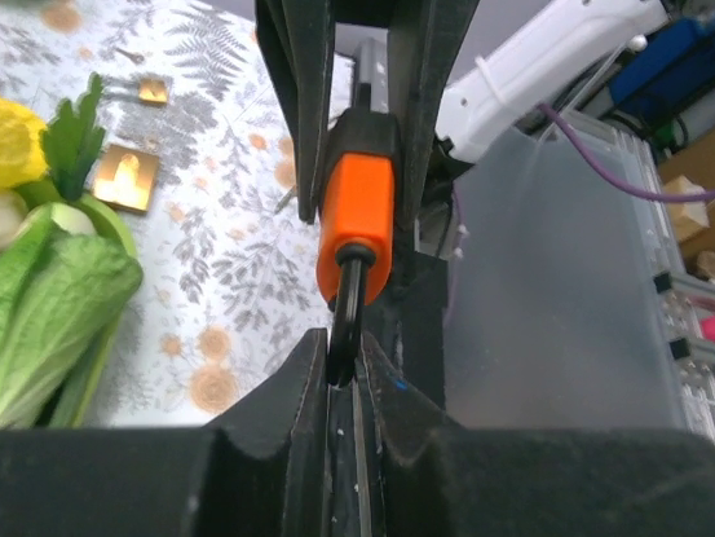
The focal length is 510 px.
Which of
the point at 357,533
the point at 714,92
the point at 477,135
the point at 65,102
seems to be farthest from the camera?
the point at 714,92

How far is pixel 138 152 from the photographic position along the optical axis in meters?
0.499

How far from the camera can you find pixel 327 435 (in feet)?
1.541

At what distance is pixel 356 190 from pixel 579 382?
59.2cm

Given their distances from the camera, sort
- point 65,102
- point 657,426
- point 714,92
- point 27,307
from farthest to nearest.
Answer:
point 714,92 → point 657,426 → point 65,102 → point 27,307

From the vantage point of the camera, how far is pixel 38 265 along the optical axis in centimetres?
29.7

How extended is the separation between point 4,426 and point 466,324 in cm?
45.8

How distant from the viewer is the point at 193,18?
627 millimetres

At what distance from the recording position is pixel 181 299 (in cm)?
46.7

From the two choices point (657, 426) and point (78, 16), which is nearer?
point (78, 16)

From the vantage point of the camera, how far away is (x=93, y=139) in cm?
37.8

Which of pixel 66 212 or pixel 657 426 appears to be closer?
pixel 66 212

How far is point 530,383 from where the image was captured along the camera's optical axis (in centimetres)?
59.6

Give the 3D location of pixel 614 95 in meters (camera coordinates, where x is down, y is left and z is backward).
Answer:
(-0.839, -1.247, -2.483)

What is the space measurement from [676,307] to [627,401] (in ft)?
0.711

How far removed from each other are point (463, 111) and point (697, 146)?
2182 mm

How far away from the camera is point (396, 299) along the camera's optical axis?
56.6 cm

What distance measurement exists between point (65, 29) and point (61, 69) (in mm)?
58

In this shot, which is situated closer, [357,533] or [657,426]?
[357,533]

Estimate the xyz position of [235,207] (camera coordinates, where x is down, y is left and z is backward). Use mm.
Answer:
(-64, 128, -534)

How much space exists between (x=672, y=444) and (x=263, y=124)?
1.993 ft

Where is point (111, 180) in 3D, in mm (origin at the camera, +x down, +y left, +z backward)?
(-83, 233, -476)

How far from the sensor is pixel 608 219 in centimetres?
80.3
